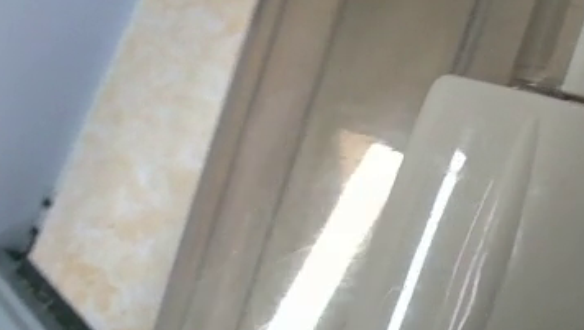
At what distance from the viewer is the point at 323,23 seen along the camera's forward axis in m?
0.206

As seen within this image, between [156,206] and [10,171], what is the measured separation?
0.691 ft

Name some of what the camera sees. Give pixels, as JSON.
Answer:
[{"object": "cream plastic latch", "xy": [492, 288]}]

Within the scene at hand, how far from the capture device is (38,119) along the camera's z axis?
2.349 feet

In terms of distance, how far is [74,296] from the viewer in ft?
2.056

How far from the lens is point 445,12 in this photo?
0.178 m

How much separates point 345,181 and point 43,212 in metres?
0.566

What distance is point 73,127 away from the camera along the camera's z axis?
2.237 ft

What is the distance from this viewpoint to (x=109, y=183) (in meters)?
0.623

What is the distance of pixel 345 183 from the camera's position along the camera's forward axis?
192 millimetres

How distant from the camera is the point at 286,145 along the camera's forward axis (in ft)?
0.683

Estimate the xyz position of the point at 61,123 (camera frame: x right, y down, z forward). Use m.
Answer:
(-0.204, -0.034, 0.706)

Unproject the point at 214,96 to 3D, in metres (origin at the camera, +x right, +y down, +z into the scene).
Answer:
(-0.054, -0.049, 0.559)
